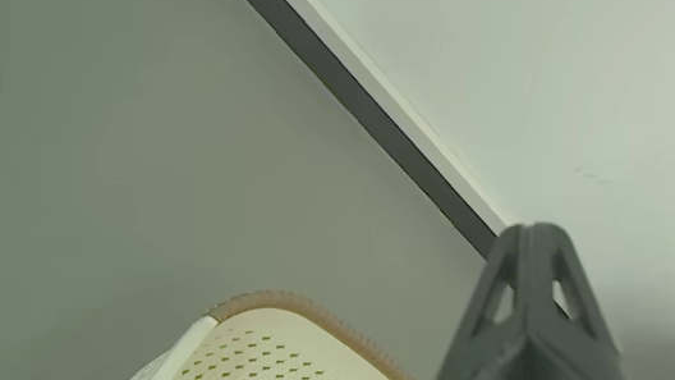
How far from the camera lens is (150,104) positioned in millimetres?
621

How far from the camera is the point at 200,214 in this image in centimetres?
60.5

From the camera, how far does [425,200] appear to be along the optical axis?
0.788m

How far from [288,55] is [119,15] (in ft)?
0.541

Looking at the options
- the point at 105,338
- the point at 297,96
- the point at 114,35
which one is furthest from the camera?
the point at 297,96

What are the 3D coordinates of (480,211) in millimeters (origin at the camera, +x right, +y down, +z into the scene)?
(175, 25, 746)

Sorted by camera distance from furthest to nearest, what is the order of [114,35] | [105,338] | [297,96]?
[297,96] → [114,35] → [105,338]

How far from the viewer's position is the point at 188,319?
21.92 inches

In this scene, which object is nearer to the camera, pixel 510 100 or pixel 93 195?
pixel 93 195

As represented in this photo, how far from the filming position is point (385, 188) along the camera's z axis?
2.496ft

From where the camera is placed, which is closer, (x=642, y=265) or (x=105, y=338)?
(x=105, y=338)

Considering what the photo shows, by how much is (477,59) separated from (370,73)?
12.4cm

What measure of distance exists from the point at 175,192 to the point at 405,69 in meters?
0.261

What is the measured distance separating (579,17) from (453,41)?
0.437ft

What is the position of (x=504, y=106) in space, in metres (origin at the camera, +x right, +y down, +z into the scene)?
(0.180, -0.092, 0.655)

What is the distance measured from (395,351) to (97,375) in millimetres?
286

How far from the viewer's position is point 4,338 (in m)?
0.475

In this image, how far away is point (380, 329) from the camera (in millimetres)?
669

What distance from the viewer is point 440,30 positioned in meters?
0.637

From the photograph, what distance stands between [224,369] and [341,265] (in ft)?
0.723

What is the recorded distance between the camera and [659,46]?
0.549 meters

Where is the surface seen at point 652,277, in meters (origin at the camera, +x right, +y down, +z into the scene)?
(0.392, 0.109, 0.703)

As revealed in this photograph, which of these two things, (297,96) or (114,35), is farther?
(297,96)
